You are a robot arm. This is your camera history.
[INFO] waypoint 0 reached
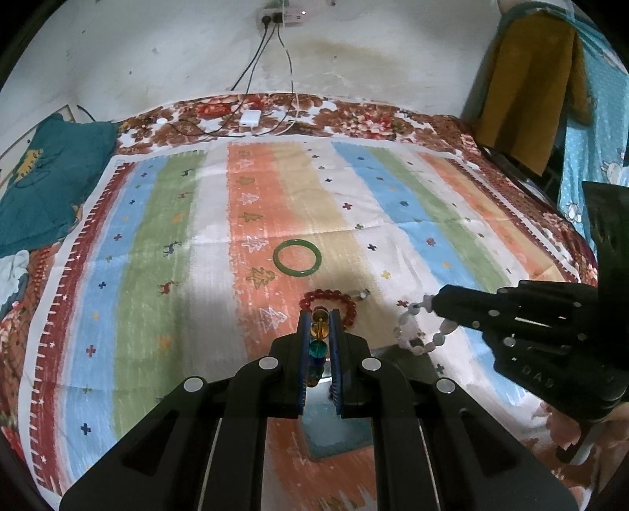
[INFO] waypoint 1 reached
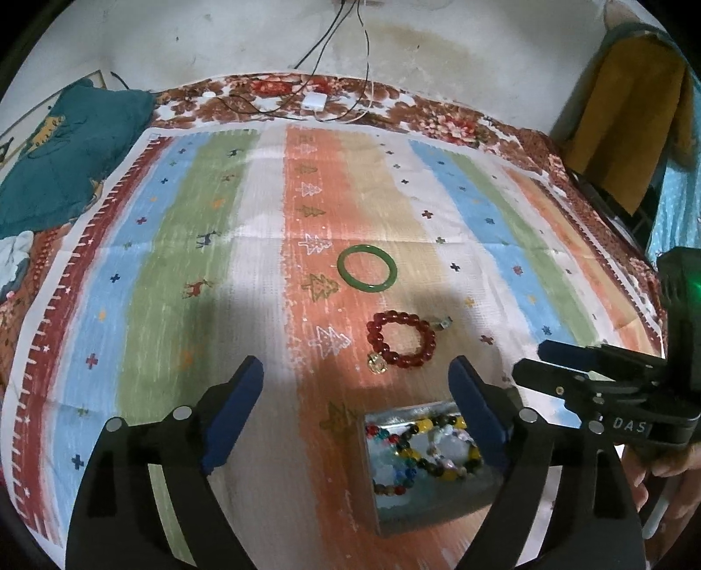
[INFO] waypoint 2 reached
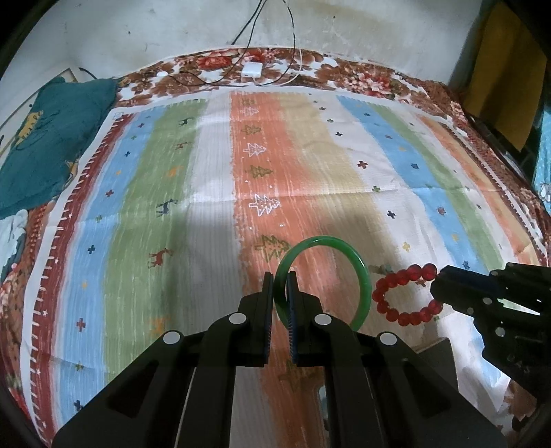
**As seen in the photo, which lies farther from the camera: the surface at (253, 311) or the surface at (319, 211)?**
surface at (319, 211)

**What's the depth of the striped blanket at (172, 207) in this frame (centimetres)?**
27.6

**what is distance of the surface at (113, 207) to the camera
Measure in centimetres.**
26.7

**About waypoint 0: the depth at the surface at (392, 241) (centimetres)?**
43.2

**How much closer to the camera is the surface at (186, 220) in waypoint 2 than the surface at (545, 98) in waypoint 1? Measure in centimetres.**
53.3

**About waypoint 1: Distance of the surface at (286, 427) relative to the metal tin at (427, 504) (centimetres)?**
14.5

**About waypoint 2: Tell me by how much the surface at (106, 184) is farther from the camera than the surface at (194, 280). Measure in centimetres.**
7.3

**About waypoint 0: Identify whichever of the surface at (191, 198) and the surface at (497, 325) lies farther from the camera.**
surface at (191, 198)

